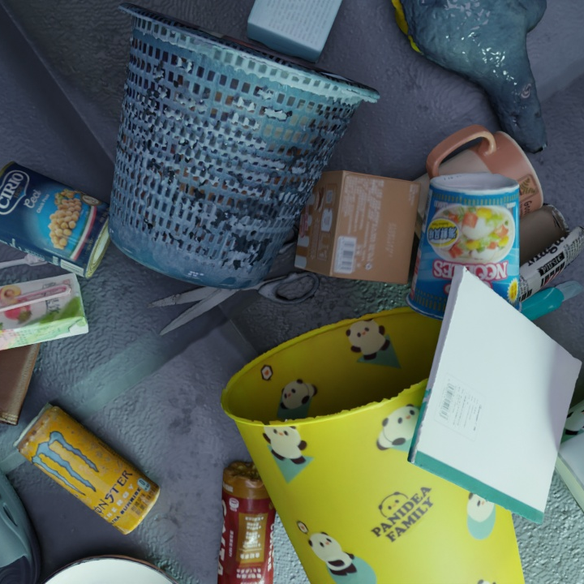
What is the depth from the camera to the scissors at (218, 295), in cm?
74.7
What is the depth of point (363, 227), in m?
0.652
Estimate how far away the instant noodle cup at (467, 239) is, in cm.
62.8
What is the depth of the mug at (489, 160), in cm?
69.0
